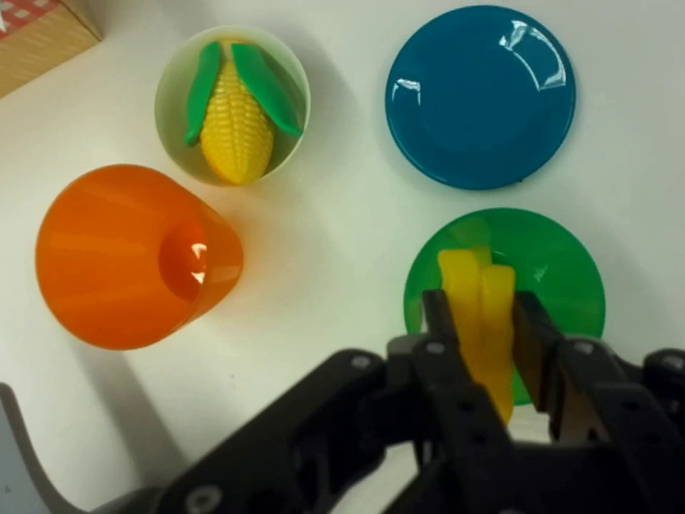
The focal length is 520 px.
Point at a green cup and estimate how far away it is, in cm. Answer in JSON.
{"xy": [563, 264], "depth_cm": 20.3}
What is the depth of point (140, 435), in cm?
29.5
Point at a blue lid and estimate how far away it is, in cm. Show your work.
Location: (481, 100)
Edges: (413, 165), (547, 30)
Span in pixels = √((547 - 413)² + (165 - 30)²) = 190 px
Real span ≈ 9.7 cm
Distance from the camera = focal length · real span / span in pixels = 520 · 9.7 / 190 = 26.5 cm
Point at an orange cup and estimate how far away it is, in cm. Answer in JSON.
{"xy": [113, 243], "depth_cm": 25.8}
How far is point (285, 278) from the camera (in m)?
0.288
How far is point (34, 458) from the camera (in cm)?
23.5
